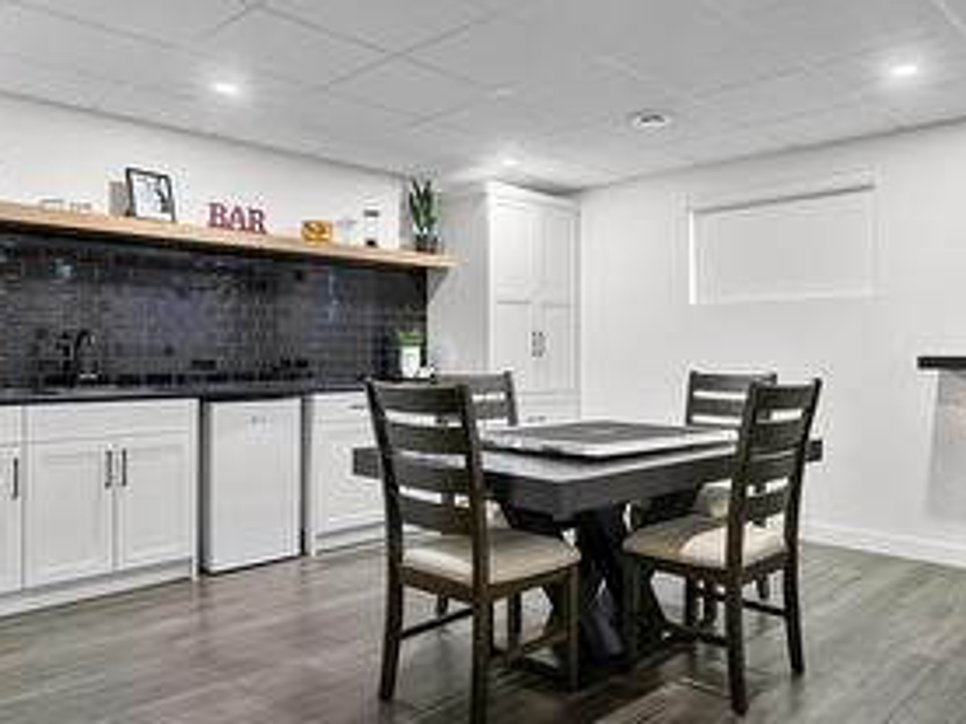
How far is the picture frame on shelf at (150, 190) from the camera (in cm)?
423.4
